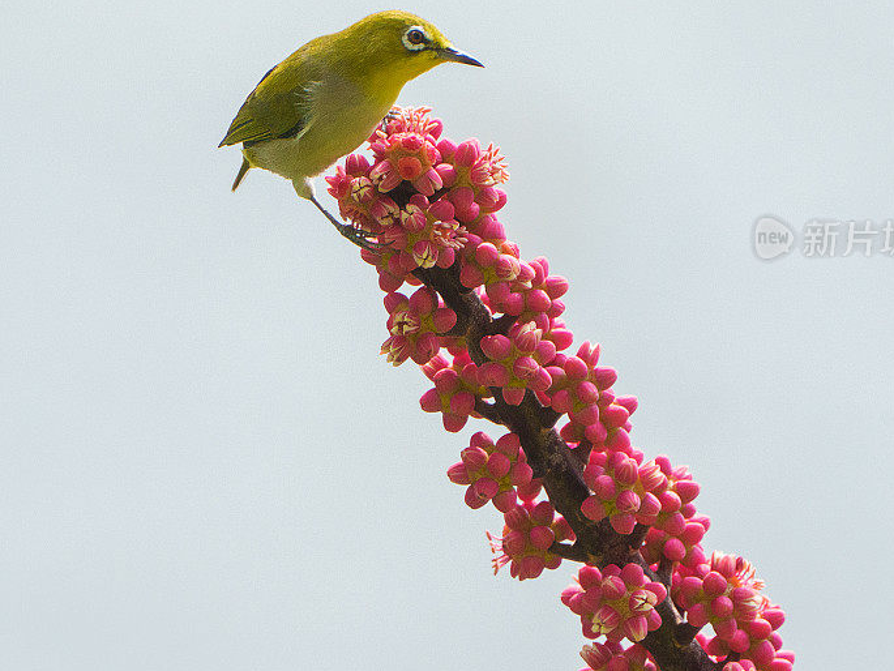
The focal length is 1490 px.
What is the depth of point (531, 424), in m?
0.47
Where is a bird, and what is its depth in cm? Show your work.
Pixel: (333, 95)
Endpoints: (234, 182), (432, 25)
Apparent size = sqrt((432 - 234)^2 + (182 - 25)^2) = 253 px
True size ≈ 8.6 cm
Distance from the camera = focal length * true size / apparent size = 1490 * 8.6 / 253 = 50.6 cm
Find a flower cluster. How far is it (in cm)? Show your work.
Pixel: (615, 602)
Endpoints: (563, 593), (661, 603)
Apparent size = sqrt((661 - 563)^2 + (603 - 593)^2) = 99 px
True size ≈ 3.1 cm
Distance from the camera = focal length * true size / apparent size = 1490 * 3.1 / 99 = 46.7 cm
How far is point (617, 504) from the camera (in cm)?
47.0
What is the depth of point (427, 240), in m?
0.46
